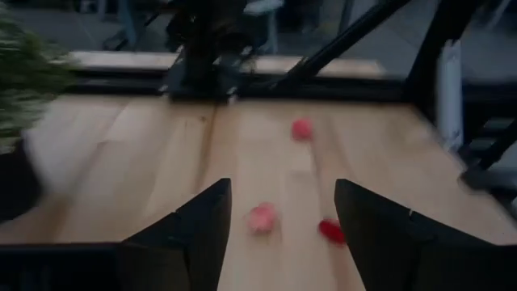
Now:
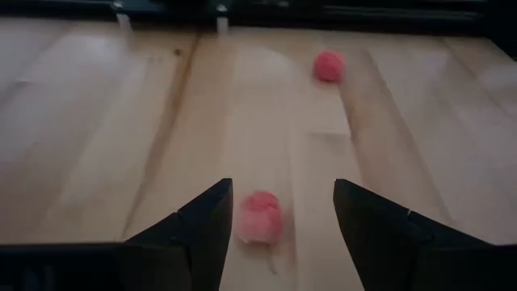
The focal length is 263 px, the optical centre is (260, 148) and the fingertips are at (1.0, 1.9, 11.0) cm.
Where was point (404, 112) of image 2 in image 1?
[351, 160]
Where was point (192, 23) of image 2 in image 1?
[211, 98]
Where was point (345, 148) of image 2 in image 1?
[312, 182]
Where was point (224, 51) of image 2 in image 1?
[234, 118]
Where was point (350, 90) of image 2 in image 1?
[316, 145]
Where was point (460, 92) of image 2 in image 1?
[389, 144]
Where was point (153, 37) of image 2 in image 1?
[185, 108]
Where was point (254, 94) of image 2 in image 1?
[255, 148]
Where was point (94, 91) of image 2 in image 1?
[153, 147]
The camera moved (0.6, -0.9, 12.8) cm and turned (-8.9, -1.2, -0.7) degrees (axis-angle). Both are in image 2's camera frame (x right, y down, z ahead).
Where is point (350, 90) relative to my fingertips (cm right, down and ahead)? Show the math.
Same point in image 1: (316, 145)
Lens distortion: small
Without the rotation = (316, 145) rotated by (8.9, 1.2, 0.7) degrees = (323, 104)
Parallax in x = 323 - 350 = -27 px
Pixels from centre = 323 - 260 = 63 px
Depth = (focal length * move right - pixels from centre * move ahead) / parallax = (263 * 0.6 - 63 * 12.8) / (-27) = (157.8 - 806.4) / (-27) = -648.6 / (-27) = 24.0 cm
Right of the camera = (x - centre x) * depth / focal length = (350 - 260) * 24.0 / 263 = 8.2 cm
Down from the camera = (y - centre y) * depth / focal length = (90 - 148) * 24.0 / 263 = -5.3 cm
Offset = (right, down, depth) - fingertips = (8.2, -5.3, 24.0) - (1.0, 1.9, 11.0) = (7.2, -7.2, 13.0) cm
Between the fingers? no
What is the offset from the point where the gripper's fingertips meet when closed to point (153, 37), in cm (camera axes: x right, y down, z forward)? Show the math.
Same point in image 1: (185, 108)
Lens distortion: small
Without the rotation = (185, 108) rotated by (8.9, 1.2, 0.7) degrees = (189, 64)
Parallax in x = 189 - 153 = 36 px
Pixels from centre = 189 - 260 = -71 px
Depth = (focal length * move right - pixels from centre * move ahead) / parallax = (263 * 0.6 - (-71) * 12.8) / 36 = (157.8 - (-908.8)) / 36 = 1066.6 / 36 = 29.6 cm
Right of the camera ~ -12.3 cm
Down from the camera ~ -12.6 cm
Offset = (right, down, depth) - fingertips = (-12.3, -12.6, 29.6) - (1.0, 1.9, 11.0) = (-13.3, -14.5, 18.6) cm
Between the fingers? no
